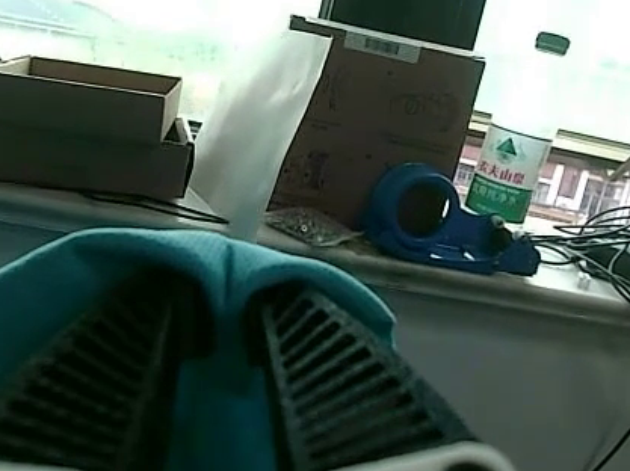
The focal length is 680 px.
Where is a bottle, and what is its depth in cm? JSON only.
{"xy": [523, 126], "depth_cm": 59.5}
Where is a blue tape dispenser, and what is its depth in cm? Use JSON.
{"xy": [466, 242], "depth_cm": 58.1}
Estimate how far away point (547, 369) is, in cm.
56.7
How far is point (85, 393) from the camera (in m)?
0.093
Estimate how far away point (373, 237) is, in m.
0.558
